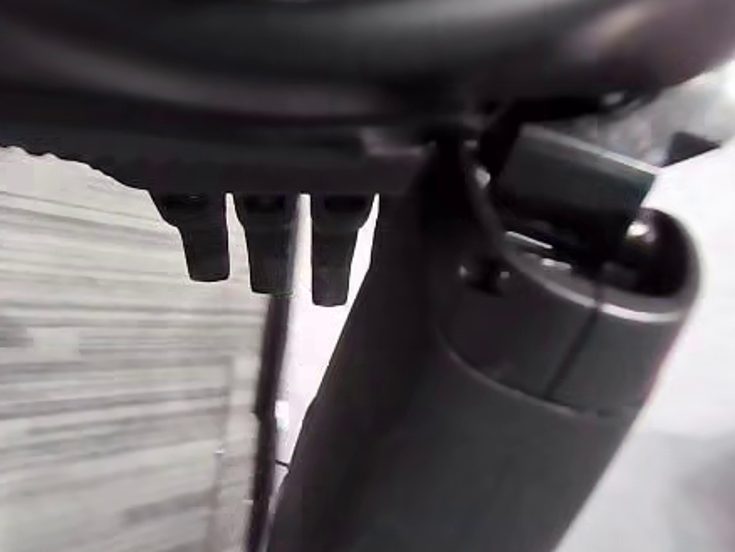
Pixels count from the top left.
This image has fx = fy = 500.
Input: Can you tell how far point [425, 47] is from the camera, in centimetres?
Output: 4.3 cm.
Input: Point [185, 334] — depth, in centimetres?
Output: 78.4 cm.
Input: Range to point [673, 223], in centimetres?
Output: 5.3 cm.
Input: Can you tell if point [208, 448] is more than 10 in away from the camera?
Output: Yes.
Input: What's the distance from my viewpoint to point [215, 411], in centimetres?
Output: 83.3 cm.
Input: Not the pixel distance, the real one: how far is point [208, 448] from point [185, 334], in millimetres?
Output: 203 mm.
